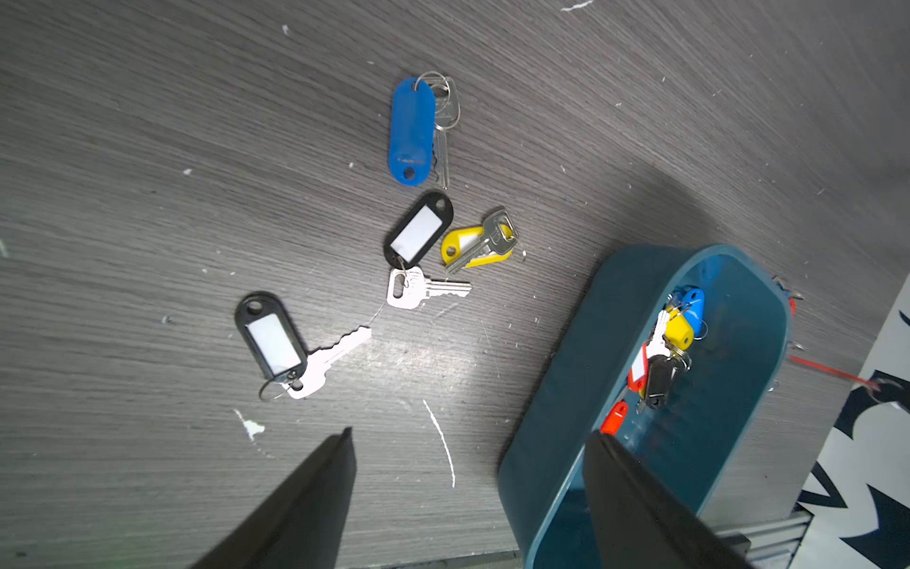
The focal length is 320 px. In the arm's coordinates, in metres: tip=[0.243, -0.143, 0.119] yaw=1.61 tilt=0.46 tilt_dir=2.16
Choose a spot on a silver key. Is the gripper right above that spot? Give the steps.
Silver key: pixel (418, 289)
Going straight down, the gripper lands at: (392, 324)
Gap right in the picture ≈ 0.016 m
Gap up in the picture ≈ 0.019 m
Picture right, in the arm's axes = (cos(yaw), sin(yaw)) = (cos(1.61), sin(1.61)) = (-0.039, 0.999)
Picture up, in the arm's axes = (-sin(yaw), cos(yaw)) = (-0.999, -0.039)
Move = gap right · picture right + gap up · picture up = 0.016 · (-0.039, 0.999) + 0.019 · (-0.999, -0.039) = (-0.020, 0.015) m
Goal = tip + move = (0.243, -0.143) + (-0.020, 0.015) = (0.223, -0.128) m
Length of the move = √((-0.020)² + 0.015²) = 0.025 m
Lined up (within 0.02 m)? 0.025 ≥ 0.02, so no
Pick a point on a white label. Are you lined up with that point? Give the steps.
White label: pixel (424, 224)
Going straight down, the gripper lands at: (392, 324)
Gap right in the picture ≈ 0.020 m
Gap up in the picture ≈ 0.055 m
Picture right, in the arm's axes = (cos(yaw), sin(yaw)) = (cos(1.61), sin(1.61)) = (-0.039, 0.999)
Picture up, in the arm's axes = (-sin(yaw), cos(yaw)) = (-0.999, -0.039)
Move = gap right · picture right + gap up · picture up = 0.020 · (-0.039, 0.999) + 0.055 · (-0.999, -0.039) = (-0.056, 0.018) m
Goal = tip + move = (0.243, -0.143) + (-0.056, 0.018) = (0.187, -0.125) m
Length of the move = √((-0.056)² + 0.018²) = 0.059 m
Lined up (within 0.02 m)? 0.059 ≥ 0.02, so no
